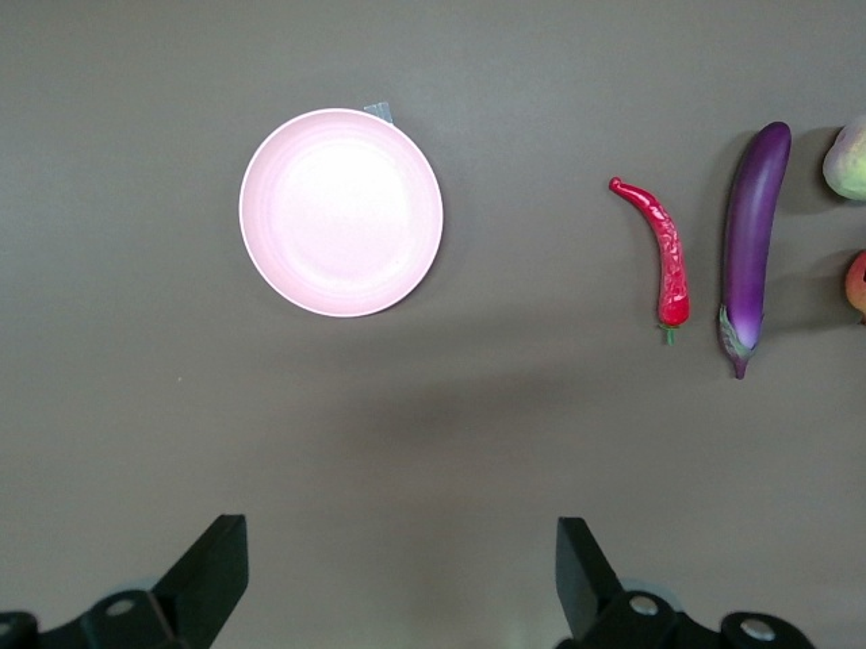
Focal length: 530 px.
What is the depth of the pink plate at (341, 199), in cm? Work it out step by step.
True size ≈ 19.7 cm
Edge pixels: (340, 110), (340, 315)
Size in the image = 315 − 110 = 205 px
Depth = focal length × true size / size in the image = 530 × 19.7 / 205 = 50.9 cm
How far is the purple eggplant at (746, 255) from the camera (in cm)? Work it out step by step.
True size ≈ 22.7 cm
Edge pixels: (730, 357), (767, 125)
Size in the image = √((767 − 730)² + (357 − 125)²) = 235 px
Depth = focal length × true size / size in the image = 530 × 22.7 / 235 = 51.2 cm
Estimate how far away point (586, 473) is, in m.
0.585
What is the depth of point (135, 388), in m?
0.572
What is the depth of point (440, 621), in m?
0.629
